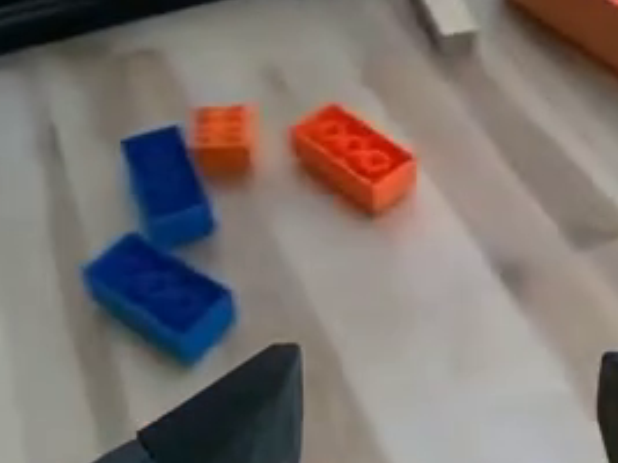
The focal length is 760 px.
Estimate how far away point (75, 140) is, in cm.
42.5
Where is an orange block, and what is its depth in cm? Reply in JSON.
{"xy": [346, 151], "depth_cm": 39.0}
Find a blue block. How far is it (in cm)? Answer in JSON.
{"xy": [172, 304], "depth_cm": 33.0}
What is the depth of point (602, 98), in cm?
45.2
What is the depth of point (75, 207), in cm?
39.3
